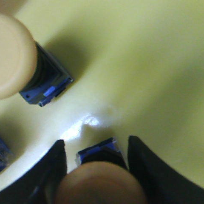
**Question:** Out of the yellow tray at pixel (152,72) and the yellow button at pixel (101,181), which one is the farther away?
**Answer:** Comparing the yellow tray at pixel (152,72) with the yellow button at pixel (101,181), the object at greater depth is the yellow tray.

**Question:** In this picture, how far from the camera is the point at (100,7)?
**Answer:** The range from the camera to the point at (100,7) is 6.8 inches.

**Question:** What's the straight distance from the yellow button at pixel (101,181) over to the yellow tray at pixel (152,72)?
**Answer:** In the real scene, the yellow button at pixel (101,181) and the yellow tray at pixel (152,72) are separated by 4.3 inches, point to point.

